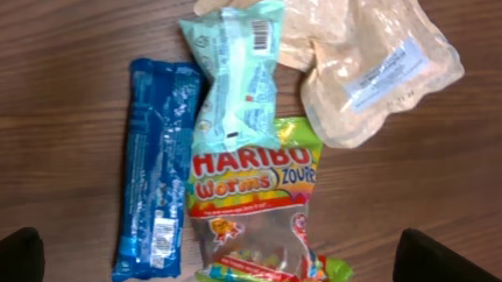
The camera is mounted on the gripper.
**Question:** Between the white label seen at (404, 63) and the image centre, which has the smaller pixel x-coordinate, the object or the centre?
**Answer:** the centre

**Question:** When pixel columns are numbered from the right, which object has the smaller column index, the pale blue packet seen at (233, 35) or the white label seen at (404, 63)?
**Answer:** the white label

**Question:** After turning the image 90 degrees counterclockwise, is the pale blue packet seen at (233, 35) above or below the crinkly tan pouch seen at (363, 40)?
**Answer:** below

